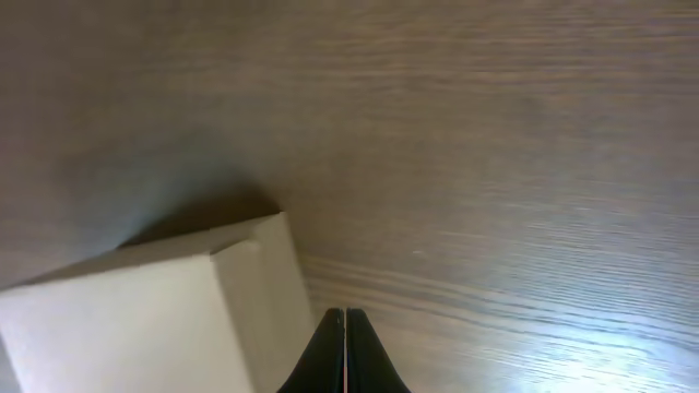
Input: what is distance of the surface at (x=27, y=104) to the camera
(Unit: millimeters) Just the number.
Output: 345
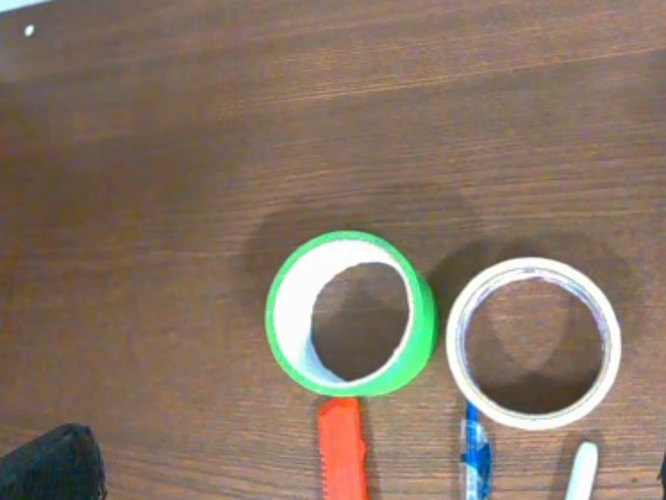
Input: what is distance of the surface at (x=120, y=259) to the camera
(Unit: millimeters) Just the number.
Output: 447
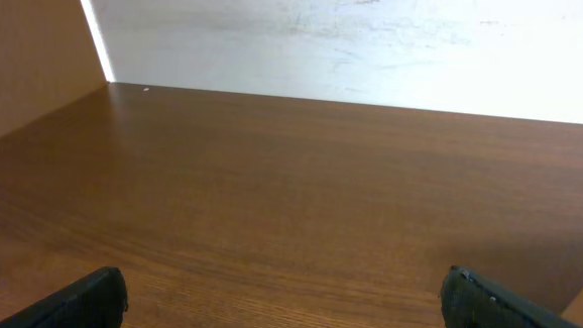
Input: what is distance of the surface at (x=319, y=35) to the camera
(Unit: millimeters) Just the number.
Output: 562
